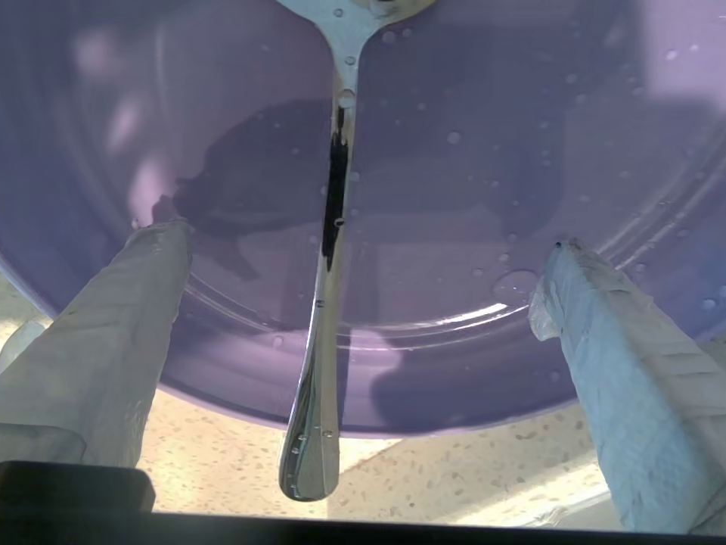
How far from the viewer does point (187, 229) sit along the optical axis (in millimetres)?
124

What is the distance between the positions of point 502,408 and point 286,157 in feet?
0.334

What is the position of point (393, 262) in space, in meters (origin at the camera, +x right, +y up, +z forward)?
(0.009, 0.003, 0.146)

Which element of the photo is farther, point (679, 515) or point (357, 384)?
point (357, 384)

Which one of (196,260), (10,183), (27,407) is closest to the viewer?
(27,407)

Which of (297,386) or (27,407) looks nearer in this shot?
(27,407)

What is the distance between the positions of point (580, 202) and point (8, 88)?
0.143 m

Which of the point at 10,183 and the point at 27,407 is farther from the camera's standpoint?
the point at 10,183

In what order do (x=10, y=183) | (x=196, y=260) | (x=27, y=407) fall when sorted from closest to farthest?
(x=27, y=407) < (x=10, y=183) < (x=196, y=260)

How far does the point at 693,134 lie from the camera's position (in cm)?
12.8

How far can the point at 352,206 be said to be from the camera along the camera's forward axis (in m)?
0.136

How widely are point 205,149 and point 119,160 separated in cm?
2.2

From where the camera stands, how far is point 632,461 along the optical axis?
9.4 centimetres

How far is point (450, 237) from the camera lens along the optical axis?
0.143 m

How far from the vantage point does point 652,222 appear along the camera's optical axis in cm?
14.0

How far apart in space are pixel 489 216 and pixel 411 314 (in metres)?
0.039

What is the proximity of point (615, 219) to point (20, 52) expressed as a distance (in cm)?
15.2

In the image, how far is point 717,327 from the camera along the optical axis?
140mm

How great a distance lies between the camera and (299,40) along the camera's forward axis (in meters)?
0.111

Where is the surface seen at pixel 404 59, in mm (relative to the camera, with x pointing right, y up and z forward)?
(10, 51, 117)

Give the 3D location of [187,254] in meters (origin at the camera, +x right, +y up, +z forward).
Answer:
(-0.045, 0.005, 0.121)

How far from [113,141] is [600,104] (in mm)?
122

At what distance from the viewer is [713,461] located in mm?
76
